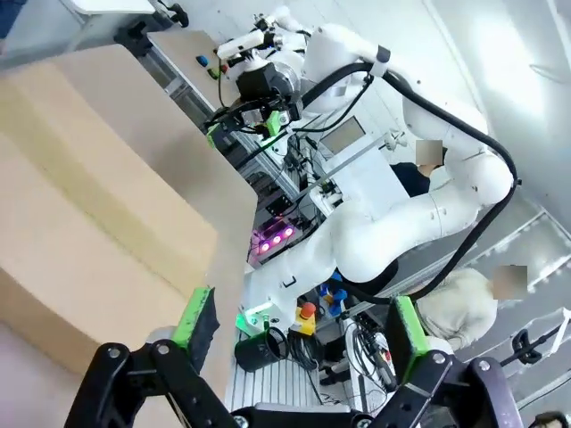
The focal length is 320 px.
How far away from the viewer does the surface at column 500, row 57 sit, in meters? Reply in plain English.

Approximately 2.24 meters.

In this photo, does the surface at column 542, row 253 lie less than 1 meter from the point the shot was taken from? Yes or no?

no

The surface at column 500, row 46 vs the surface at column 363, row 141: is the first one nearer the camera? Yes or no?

no

